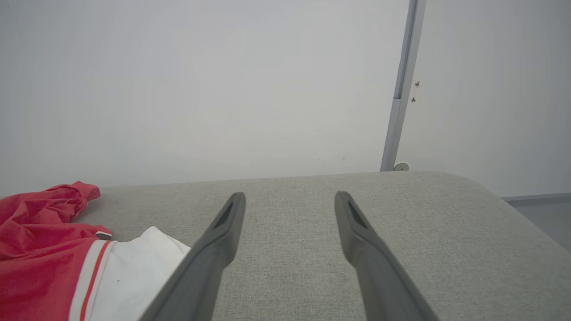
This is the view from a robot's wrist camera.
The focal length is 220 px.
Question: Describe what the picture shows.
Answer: Two dark gripper fingers reach over a grey speckled surface with a crumpled red and white cloth at the left, in front of a plain pale wall with a grey post.

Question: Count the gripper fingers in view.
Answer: There are two gripper fingers.

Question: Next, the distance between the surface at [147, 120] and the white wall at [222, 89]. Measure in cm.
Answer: around 19.4 cm

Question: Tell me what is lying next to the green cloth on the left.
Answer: The cloth is red and white, not green.

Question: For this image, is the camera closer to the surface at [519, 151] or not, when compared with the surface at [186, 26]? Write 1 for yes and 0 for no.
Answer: 0

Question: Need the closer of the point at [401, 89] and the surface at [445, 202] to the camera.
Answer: the surface at [445, 202]

